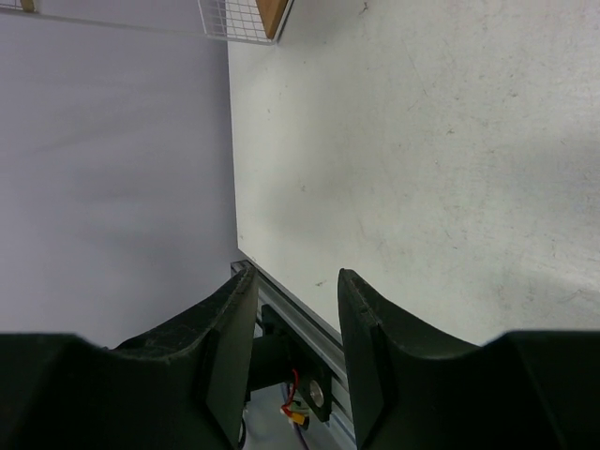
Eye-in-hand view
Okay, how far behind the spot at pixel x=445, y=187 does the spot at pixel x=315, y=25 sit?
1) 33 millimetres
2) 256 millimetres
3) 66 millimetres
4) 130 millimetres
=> 4)
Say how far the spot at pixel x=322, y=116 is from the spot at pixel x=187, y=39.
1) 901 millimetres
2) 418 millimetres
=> 2)
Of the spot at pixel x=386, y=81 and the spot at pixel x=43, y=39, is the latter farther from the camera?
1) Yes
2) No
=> 1)
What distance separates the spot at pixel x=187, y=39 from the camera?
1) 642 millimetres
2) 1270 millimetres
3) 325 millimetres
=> 1)
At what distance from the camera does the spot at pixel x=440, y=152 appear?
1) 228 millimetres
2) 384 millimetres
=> 1)
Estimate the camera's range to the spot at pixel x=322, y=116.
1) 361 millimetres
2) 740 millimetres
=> 1)
